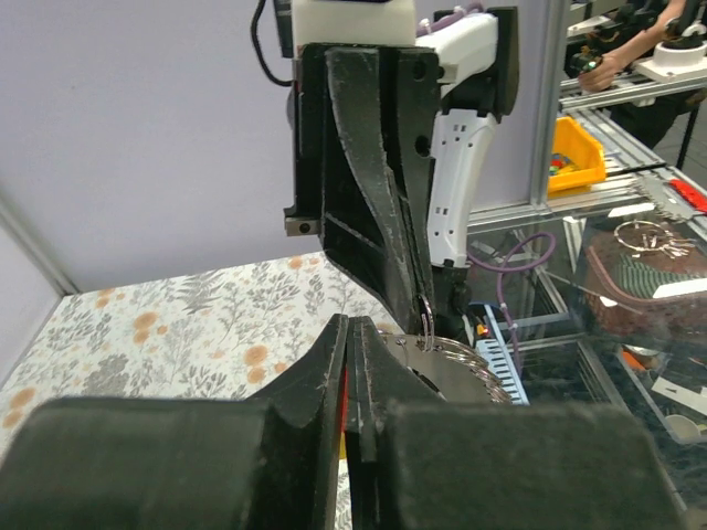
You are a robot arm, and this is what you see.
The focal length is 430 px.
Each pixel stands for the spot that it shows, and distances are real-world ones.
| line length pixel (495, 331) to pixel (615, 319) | 6.8 inches |
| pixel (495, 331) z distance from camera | 25.3 inches |
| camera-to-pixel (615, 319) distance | 24.5 inches |
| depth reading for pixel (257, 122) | 29.5 inches |
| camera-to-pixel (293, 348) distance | 27.1 inches |
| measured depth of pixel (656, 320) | 23.9 inches |
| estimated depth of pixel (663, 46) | 44.3 inches |
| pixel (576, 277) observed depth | 27.4 inches |
